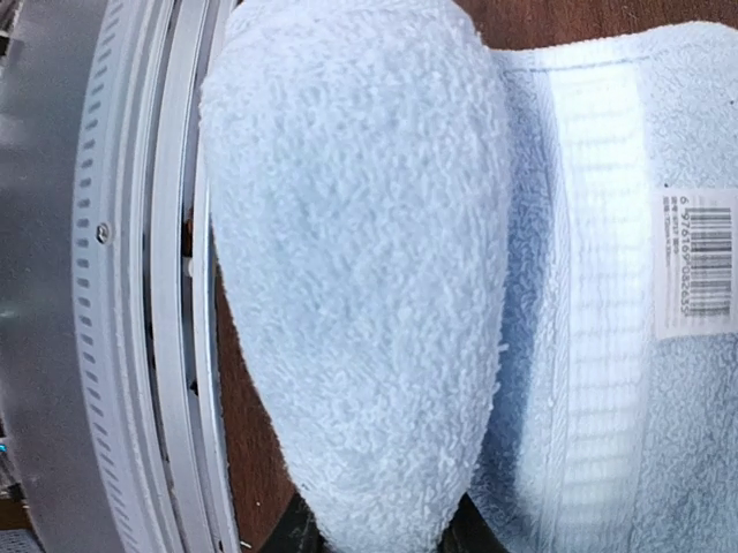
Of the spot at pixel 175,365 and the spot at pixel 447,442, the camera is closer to the spot at pixel 447,442.
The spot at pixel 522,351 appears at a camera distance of 8.8 centimetres.
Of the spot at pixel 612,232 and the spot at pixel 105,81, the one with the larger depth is the spot at pixel 105,81.
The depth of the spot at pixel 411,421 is 6.3 centimetres.
